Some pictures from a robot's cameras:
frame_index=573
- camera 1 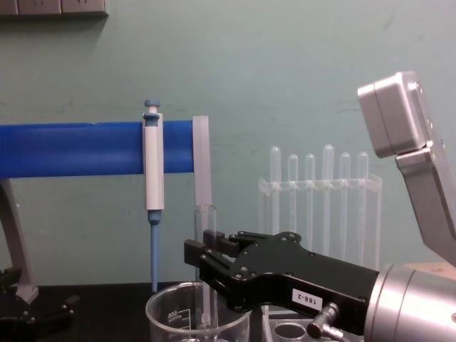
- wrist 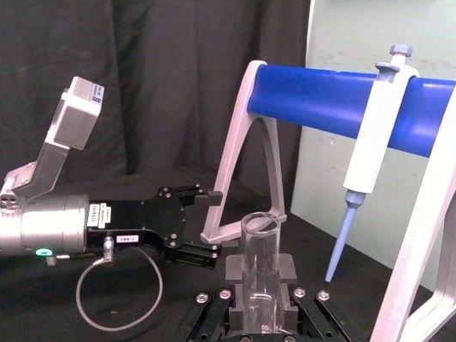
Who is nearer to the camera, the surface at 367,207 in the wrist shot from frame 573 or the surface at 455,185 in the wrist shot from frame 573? surface at 455,185 in the wrist shot from frame 573
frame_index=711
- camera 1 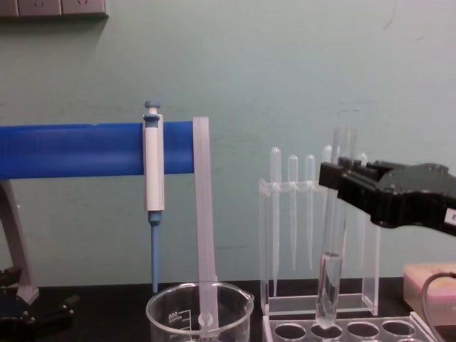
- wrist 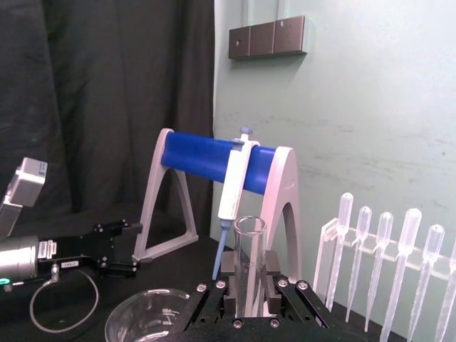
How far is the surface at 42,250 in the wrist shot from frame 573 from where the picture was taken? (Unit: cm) 31.5
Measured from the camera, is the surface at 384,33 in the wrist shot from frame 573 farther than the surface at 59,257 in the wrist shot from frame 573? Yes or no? yes
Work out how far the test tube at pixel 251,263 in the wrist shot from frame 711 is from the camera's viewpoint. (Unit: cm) 13.6
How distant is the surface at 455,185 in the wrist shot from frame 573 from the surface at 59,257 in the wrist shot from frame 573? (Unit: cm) 38.5
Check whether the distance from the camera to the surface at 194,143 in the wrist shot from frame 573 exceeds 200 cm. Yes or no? no
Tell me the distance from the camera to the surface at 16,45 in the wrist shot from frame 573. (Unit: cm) 59.6
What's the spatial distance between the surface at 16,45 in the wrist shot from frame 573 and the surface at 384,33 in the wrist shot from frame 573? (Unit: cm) 74.6
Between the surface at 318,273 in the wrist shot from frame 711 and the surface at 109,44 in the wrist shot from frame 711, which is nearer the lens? surface at 318,273 in the wrist shot from frame 711
